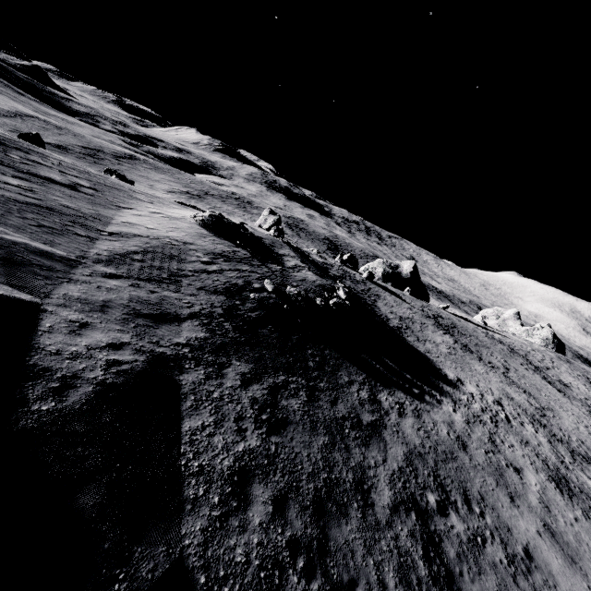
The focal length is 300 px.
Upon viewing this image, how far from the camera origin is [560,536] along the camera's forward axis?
11508 millimetres

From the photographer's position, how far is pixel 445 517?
31.4 feet

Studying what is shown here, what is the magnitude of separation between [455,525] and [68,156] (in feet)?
217

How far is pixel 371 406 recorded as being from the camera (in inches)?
534

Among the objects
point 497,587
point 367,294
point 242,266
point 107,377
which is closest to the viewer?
point 107,377

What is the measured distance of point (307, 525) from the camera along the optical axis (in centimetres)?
668

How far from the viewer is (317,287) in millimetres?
21844

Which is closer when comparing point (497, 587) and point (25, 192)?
point (497, 587)

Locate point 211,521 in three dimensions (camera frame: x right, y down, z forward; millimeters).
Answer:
(-1581, 4271, 5590)

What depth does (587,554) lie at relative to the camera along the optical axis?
11234 mm

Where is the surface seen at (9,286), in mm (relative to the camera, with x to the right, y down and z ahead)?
(-7507, -230, 7762)

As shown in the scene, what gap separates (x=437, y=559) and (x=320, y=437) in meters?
4.25

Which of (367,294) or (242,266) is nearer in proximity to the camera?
(242,266)

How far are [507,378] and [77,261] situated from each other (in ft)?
118

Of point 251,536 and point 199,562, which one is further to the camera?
point 251,536

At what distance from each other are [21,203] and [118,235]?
3.60m

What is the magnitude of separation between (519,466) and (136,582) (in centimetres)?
1798

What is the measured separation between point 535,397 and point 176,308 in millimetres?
32747

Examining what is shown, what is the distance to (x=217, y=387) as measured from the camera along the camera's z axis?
9188 millimetres

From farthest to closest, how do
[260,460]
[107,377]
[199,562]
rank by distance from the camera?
[260,460]
[107,377]
[199,562]

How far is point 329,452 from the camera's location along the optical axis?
9.34 m

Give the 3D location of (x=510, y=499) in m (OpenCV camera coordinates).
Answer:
(8.85, 8.39, 12.18)

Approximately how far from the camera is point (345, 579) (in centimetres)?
610
